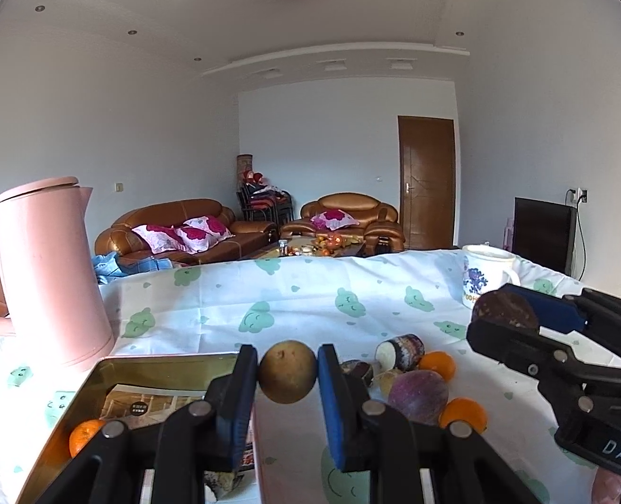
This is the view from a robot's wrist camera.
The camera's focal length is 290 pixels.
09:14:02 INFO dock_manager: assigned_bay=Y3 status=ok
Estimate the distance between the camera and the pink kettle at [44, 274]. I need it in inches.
8.4
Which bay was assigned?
Y3
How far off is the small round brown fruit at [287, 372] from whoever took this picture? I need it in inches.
4.2
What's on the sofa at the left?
Pink and white cushions
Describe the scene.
A gripper holds a small round brown item above a table where orange fruits, a mug, a kettle and an open box sit. Behind the table is a living room with pale walls, sofas, a closed door and a TV.
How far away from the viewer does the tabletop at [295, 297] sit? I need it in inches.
17.4
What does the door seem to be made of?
Brown wood
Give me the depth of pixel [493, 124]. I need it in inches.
99.0
